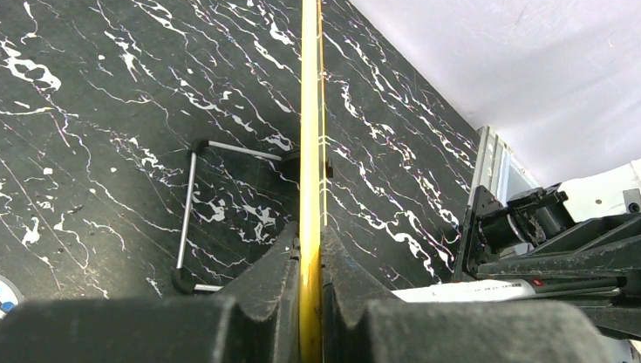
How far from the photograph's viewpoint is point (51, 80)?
0.34 meters

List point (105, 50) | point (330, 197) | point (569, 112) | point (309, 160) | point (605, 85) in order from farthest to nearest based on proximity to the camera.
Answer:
point (569, 112), point (605, 85), point (330, 197), point (105, 50), point (309, 160)

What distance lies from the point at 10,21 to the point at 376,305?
44.7 cm

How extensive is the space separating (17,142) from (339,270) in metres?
0.33

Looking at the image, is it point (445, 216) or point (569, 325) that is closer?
point (569, 325)

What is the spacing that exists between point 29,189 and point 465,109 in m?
0.74

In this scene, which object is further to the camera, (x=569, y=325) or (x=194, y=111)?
(x=194, y=111)

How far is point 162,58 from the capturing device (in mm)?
415

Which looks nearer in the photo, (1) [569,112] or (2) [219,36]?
(2) [219,36]

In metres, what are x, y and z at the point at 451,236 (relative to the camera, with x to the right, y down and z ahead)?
(0.201, 0.085, 0.581)

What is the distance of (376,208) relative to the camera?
1.675ft

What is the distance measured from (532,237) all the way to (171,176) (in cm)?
50.0

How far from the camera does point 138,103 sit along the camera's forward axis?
376 millimetres

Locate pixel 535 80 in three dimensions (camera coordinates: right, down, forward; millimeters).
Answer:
(404, -189, 709)

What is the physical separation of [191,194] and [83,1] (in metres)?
0.24

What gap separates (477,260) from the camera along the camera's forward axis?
58.2 cm

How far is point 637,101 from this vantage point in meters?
0.67

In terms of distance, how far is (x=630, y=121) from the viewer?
2.285 feet

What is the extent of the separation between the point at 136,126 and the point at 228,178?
0.335 ft

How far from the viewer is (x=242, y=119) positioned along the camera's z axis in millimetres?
444

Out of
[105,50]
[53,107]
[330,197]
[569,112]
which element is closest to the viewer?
[53,107]

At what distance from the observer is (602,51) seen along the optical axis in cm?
63.8

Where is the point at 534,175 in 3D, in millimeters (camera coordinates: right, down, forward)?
(481, -13, 849)
